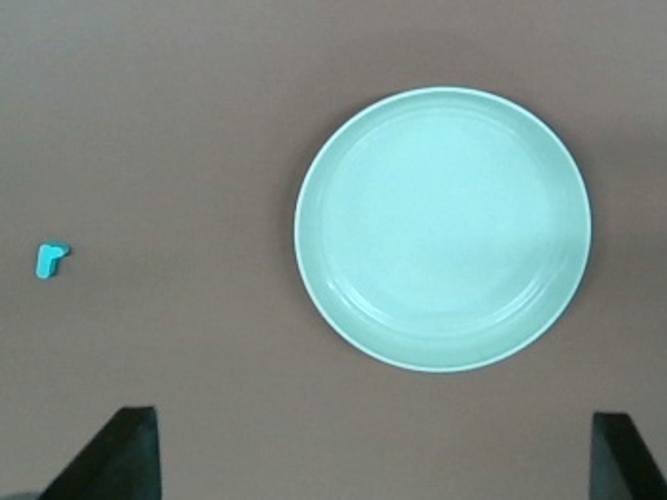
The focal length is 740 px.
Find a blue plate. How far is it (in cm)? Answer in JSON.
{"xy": [445, 210], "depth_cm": 50.6}
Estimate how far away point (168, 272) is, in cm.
51.2
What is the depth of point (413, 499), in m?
0.55
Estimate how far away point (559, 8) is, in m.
0.49
